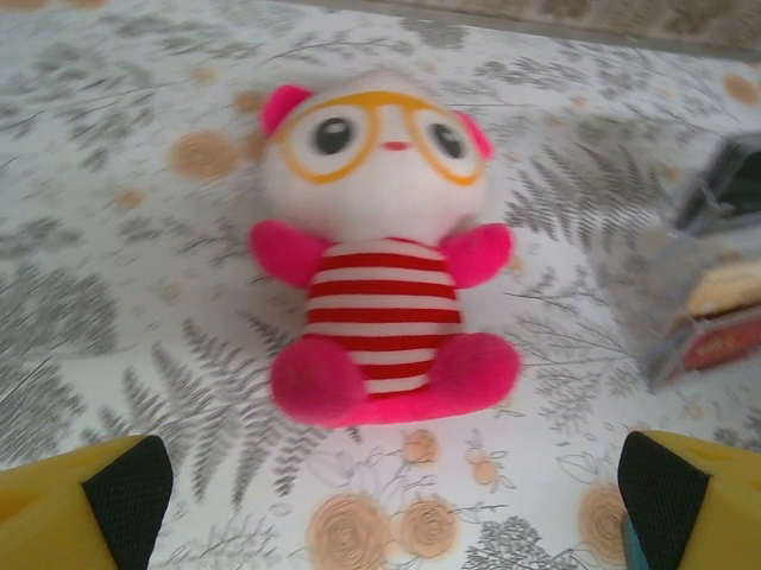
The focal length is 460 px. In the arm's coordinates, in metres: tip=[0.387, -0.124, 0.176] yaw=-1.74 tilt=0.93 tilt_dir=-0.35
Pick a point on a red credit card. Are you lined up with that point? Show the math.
Red credit card: at (725, 344)
Where the gripper would land if lowered vertically: (321, 488)
Error right in the image: about 0.236 m
Error up in the image: about 0.076 m
Image right, in the arm's axes = (cos(yaw), sin(yaw)) = (cos(-1.74), sin(-1.74)) = (-0.168, -0.986)
Image up, in the arm's axes = (-sin(yaw), cos(yaw)) = (0.986, -0.168)
Move = error right * image right + error up * image up = 0.236 * (-0.168, -0.986) + 0.076 * (0.986, -0.168) = (0.035, -0.245) m
Target = tip + move = (0.387, -0.124) + (0.035, -0.245) = (0.422, -0.369) m
Length of the move = sqrt(0.035^2 + (-0.245)^2) = 0.247 m
Lined up (within 0.02 m)? 0.247 >= 0.02, so no
